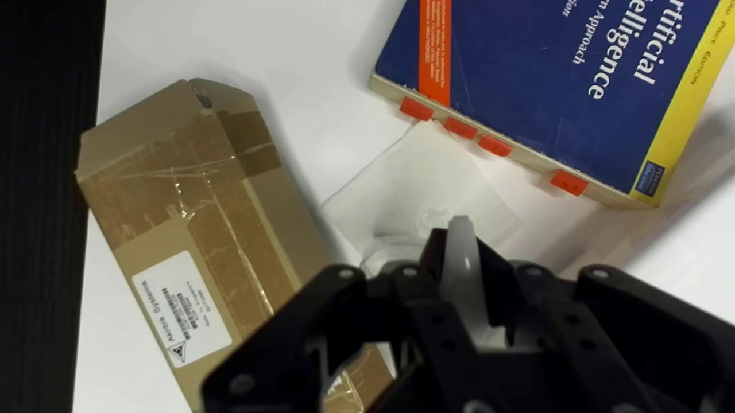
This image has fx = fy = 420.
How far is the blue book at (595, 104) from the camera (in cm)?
32.2
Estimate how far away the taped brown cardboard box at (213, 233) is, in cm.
30.6
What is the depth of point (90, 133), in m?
0.32
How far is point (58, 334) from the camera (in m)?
1.13
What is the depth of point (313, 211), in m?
0.36
